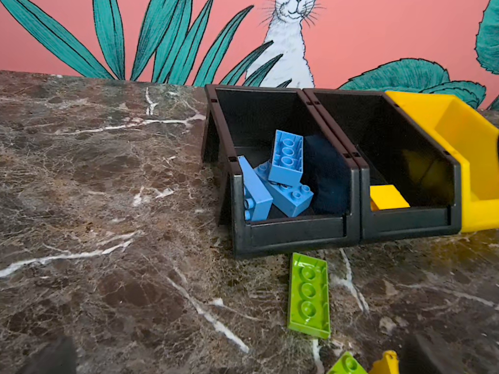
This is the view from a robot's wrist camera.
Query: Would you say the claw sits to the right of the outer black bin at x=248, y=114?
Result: No
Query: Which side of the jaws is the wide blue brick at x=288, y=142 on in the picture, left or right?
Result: right
